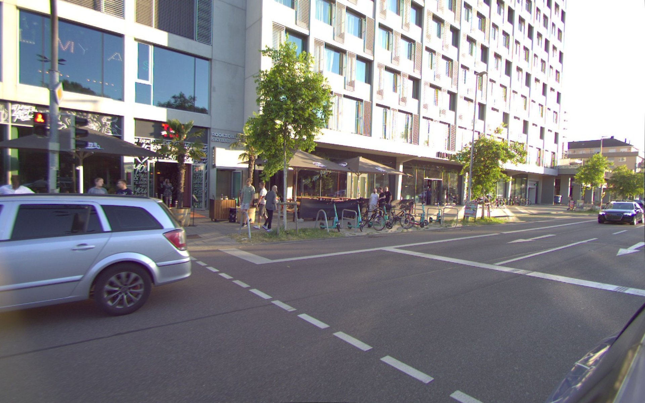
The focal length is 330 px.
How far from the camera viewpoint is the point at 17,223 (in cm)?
374

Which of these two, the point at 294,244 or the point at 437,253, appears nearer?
the point at 437,253

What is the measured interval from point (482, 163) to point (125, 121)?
63.6 ft

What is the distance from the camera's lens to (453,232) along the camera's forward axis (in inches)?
556

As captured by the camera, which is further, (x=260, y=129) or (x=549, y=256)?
(x=260, y=129)

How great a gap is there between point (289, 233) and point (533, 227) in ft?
43.6

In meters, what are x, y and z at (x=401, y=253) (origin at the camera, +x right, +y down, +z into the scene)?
(2.21, 1.43, 8.80)

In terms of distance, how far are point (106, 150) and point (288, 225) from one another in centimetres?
708

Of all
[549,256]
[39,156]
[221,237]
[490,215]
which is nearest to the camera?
[549,256]

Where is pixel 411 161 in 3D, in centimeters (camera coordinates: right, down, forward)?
(843, -319, 3032)

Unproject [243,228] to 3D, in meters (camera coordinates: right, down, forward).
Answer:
(-2.89, 1.14, 12.86)

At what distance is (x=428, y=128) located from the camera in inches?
1141

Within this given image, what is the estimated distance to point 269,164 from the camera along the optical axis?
12327mm

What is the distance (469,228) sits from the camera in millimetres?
16281

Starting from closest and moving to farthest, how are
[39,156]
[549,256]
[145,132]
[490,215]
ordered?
[549,256]
[145,132]
[39,156]
[490,215]

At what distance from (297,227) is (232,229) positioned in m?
2.54

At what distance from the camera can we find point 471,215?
1993 cm

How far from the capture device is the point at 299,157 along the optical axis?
17026 millimetres

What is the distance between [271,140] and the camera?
11636 millimetres

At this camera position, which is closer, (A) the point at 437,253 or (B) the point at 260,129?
(A) the point at 437,253

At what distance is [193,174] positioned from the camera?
21.1m

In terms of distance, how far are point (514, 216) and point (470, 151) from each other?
23.3ft

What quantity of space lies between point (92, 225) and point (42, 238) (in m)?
0.48
